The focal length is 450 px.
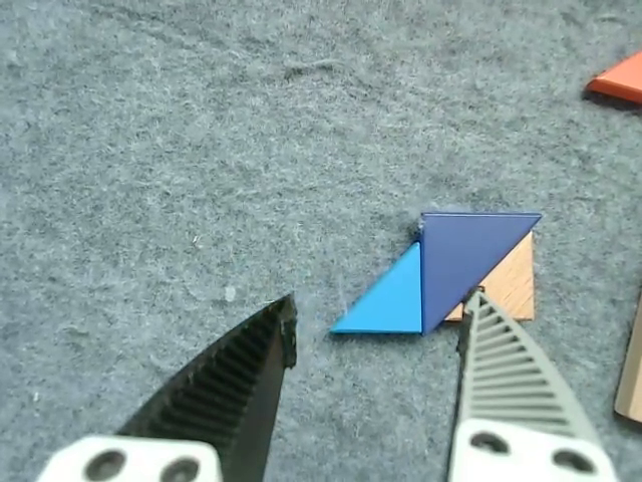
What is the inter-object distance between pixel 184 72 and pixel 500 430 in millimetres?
172

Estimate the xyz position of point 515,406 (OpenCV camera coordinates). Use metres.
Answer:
(0.036, 0.031, 0.084)

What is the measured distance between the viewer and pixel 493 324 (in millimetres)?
111

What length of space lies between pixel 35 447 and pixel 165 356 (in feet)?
0.191

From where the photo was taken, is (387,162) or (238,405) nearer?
(238,405)

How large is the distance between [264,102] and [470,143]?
0.086m

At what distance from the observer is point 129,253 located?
0.178 m

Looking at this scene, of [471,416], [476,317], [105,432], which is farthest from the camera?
[105,432]

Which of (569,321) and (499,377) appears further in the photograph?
(569,321)

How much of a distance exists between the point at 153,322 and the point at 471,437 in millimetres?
135

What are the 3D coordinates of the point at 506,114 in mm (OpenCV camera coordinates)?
(77, -52, 188)

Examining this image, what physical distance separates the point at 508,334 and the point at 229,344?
2.54 inches

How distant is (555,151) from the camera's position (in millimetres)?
187

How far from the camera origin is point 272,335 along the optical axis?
0.379 ft

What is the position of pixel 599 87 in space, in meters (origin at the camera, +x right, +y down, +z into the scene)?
(0.114, -0.062, 0.185)

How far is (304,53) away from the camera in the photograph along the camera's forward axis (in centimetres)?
18.7

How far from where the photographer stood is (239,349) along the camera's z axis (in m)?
0.107

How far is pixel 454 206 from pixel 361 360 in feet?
0.236

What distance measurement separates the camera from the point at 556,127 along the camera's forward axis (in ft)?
0.616

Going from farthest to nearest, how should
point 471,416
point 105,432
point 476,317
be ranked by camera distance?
1. point 105,432
2. point 476,317
3. point 471,416

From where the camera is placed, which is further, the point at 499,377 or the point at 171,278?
the point at 171,278

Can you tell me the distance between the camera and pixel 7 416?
6.74 inches

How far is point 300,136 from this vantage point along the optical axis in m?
0.184
